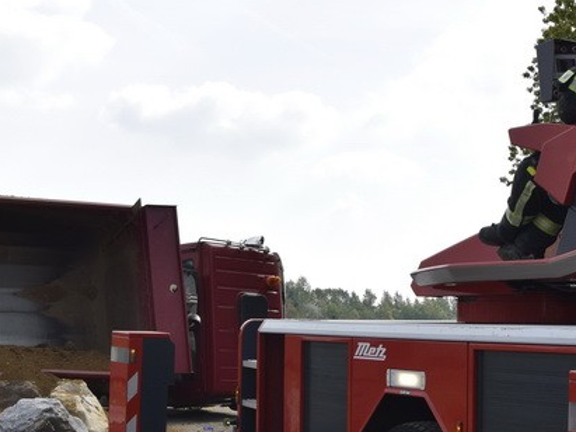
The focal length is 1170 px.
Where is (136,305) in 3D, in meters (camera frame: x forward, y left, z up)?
(12.90, 1.67, -0.98)

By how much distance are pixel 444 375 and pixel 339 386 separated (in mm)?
1071

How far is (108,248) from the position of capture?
13496 millimetres

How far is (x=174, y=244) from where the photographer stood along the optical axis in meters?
12.8

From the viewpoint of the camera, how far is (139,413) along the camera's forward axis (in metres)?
6.98

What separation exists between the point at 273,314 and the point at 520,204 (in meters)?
8.28

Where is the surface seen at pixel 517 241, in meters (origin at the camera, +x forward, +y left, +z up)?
(6.02, -1.18, -0.13)

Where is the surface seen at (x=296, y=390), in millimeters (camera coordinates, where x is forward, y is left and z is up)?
(7140, -51, -1066)

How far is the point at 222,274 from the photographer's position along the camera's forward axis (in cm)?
1390

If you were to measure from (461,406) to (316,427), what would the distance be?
152cm

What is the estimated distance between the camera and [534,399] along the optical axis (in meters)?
5.22

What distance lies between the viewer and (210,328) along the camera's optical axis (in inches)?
537

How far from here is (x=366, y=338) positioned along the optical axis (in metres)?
6.48

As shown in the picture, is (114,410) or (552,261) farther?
(114,410)

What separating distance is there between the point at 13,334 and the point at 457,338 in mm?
8589

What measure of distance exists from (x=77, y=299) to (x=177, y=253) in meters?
1.56

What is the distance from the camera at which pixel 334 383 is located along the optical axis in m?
6.81

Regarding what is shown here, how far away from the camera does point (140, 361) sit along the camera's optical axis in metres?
6.99

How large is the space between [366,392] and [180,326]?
21.4 ft
